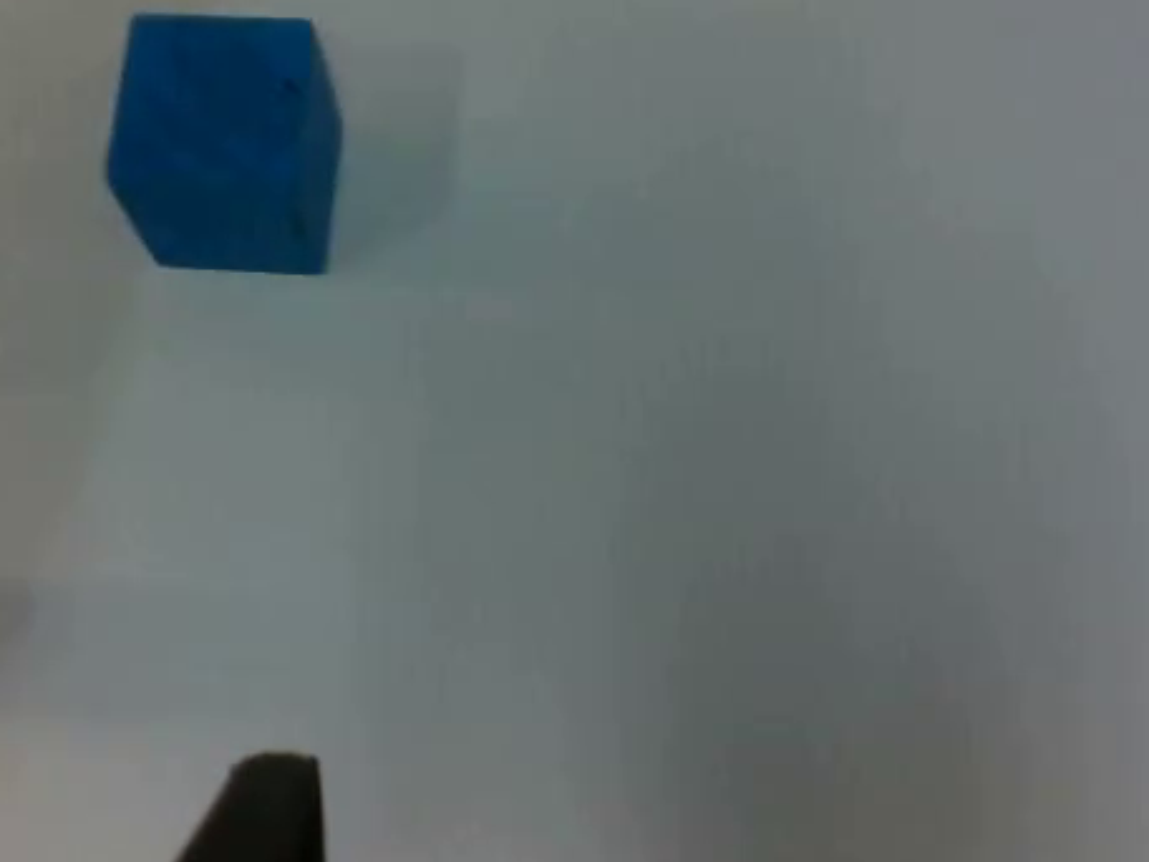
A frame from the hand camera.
- the blue block camera distance (cm): 39.0
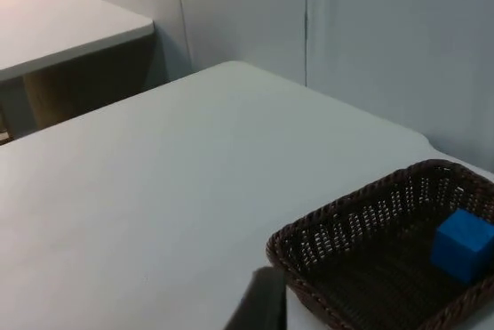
- the small blue cube camera distance (cm): 58.2
